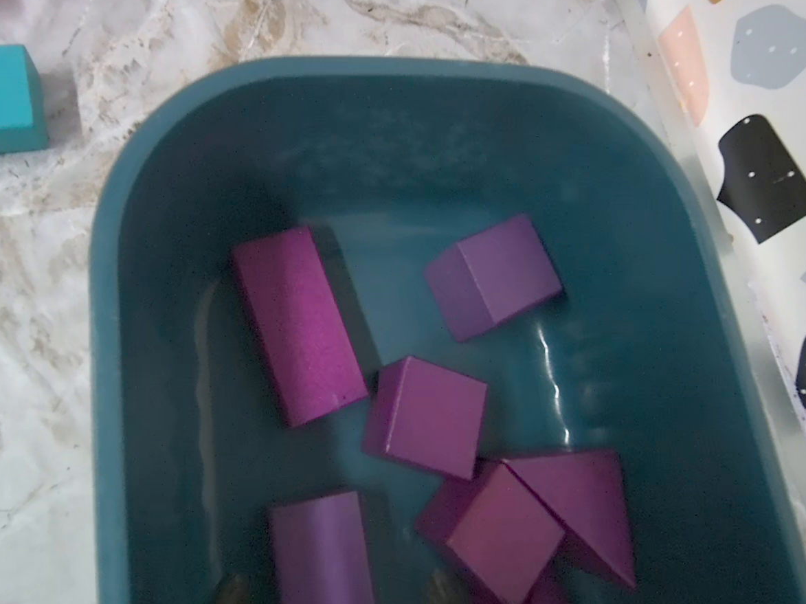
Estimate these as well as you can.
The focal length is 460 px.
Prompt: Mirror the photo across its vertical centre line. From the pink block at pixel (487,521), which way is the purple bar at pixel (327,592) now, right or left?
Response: Right.

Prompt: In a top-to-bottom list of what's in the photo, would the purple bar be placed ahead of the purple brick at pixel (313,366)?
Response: No.

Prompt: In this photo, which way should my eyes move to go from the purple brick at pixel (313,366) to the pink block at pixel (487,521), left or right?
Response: Right.

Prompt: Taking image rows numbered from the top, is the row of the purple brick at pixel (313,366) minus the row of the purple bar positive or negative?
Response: Negative.

